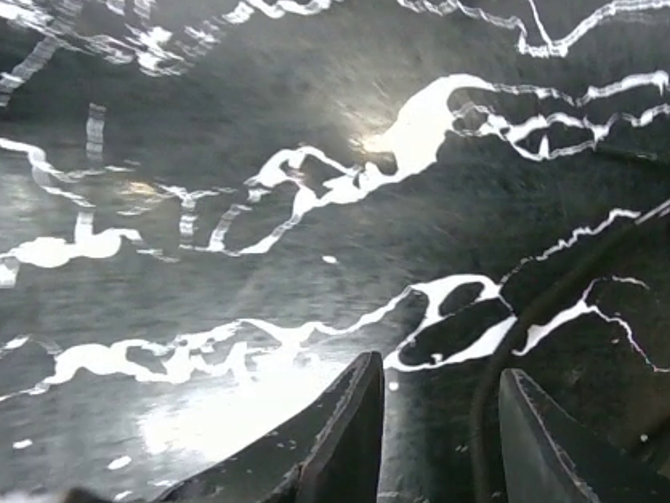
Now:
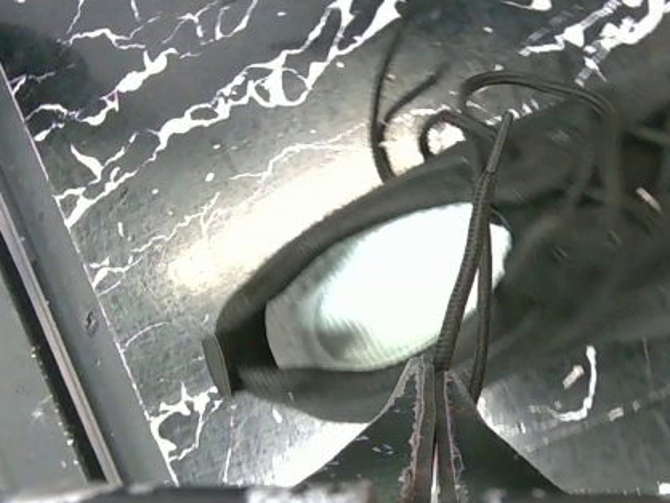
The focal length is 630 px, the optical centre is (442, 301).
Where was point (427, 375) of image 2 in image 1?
moved
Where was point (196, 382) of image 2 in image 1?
out of view
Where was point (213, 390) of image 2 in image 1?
out of view
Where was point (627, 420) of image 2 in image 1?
out of view
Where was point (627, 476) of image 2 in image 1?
out of view
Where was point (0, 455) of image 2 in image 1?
out of view
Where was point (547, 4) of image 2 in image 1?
out of view
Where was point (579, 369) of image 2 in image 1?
out of view
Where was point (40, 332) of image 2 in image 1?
out of view
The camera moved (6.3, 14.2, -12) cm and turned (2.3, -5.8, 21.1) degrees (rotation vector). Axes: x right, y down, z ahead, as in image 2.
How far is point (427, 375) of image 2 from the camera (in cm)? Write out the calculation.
In image 1: it moved, so can't triangulate
Depth ≈ 13.5 cm
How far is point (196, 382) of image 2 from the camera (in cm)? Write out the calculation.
In image 1: out of view, so can't triangulate
Depth ≈ 30.9 cm
